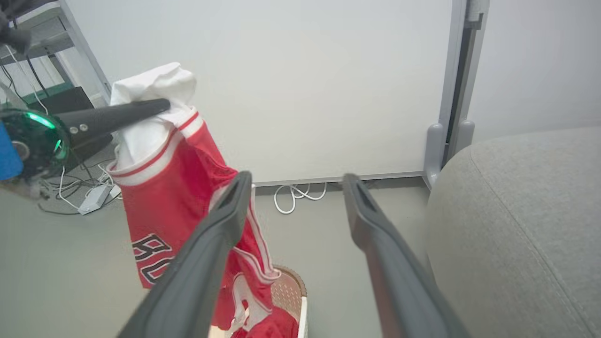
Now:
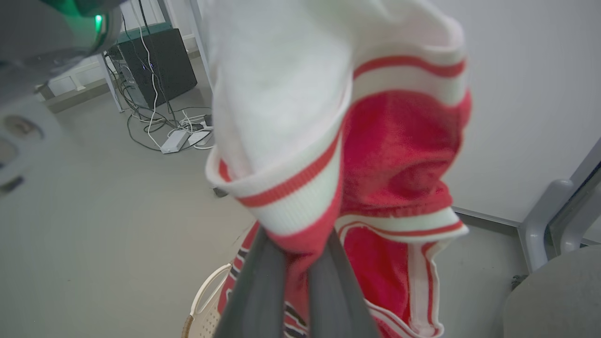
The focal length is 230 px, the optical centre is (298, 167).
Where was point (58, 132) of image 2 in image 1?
out of view
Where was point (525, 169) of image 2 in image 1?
[405, 125]
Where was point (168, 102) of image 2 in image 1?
[82, 163]
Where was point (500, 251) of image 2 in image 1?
[417, 200]
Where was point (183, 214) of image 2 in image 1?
[115, 267]
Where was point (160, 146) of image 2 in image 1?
[78, 208]
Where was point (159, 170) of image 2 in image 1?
[80, 232]
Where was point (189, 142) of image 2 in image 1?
[112, 195]
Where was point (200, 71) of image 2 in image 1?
hidden
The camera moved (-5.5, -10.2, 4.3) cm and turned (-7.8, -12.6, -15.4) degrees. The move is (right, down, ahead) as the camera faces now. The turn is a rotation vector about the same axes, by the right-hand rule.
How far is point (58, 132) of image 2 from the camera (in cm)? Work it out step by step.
In image 1: out of view, so can't triangulate
Depth by eye ≈ 156.5 cm
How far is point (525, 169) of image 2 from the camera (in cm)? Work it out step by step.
In image 1: (405, 125)
Lens distortion: too large to triangulate
Depth by eye ≈ 50.8 cm
